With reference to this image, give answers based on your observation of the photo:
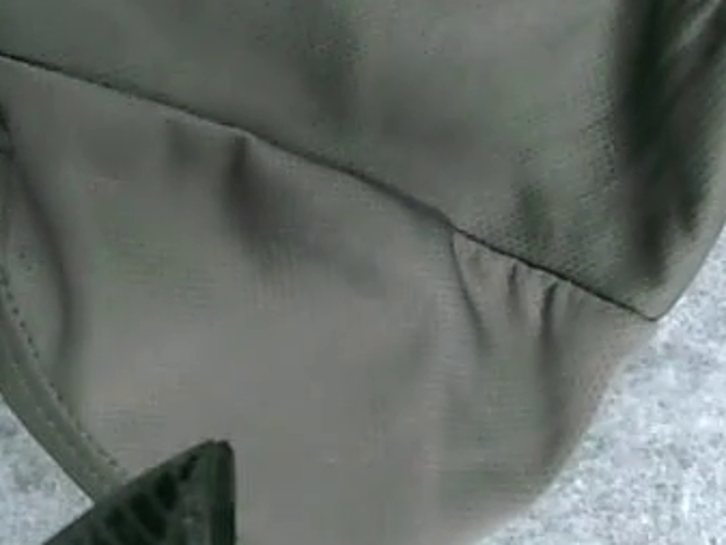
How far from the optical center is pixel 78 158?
187 mm

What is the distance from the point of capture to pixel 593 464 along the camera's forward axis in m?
0.198

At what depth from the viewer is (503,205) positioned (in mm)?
197

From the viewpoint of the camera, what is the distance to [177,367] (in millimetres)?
188

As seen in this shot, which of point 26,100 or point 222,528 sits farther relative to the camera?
point 26,100

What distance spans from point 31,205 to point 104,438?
0.153 ft

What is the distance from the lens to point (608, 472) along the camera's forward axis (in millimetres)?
198

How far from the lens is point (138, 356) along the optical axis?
0.614 feet

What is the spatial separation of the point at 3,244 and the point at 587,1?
0.125 meters

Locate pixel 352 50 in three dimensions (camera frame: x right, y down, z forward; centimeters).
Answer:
(-0.2, -4.4, 19.4)

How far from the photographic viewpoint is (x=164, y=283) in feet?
0.619

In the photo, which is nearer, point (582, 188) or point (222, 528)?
point (222, 528)

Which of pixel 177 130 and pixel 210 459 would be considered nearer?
pixel 210 459

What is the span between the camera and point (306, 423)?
7.52 inches

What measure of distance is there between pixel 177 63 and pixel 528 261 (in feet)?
0.261

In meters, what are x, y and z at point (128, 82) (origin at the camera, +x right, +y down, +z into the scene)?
(-0.045, -0.037, 0.189)

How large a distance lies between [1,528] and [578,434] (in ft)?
0.373

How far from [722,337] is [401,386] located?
66 mm

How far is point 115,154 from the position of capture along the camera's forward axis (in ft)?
0.617

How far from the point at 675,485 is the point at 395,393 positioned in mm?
60

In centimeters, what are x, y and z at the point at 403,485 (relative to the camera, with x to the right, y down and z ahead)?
(0.8, 4.2, 19.3)
